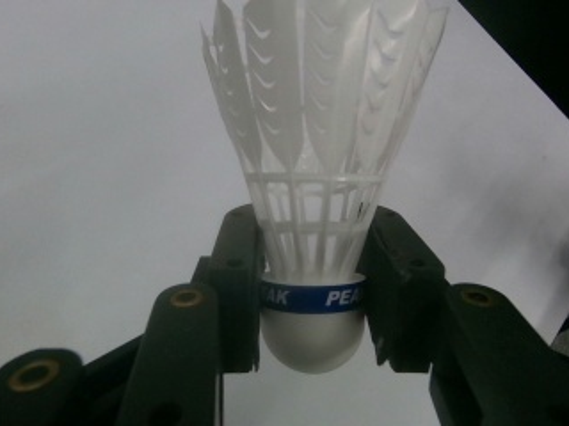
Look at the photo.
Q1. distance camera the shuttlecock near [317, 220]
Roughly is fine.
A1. 0.07 meters

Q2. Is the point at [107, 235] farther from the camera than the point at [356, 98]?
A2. Yes

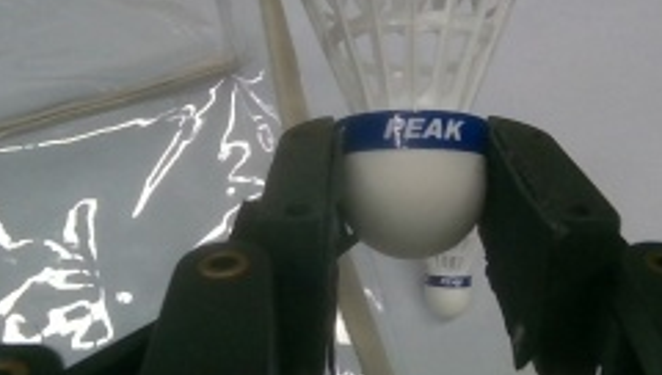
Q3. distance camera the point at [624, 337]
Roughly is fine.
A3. 0.07 meters

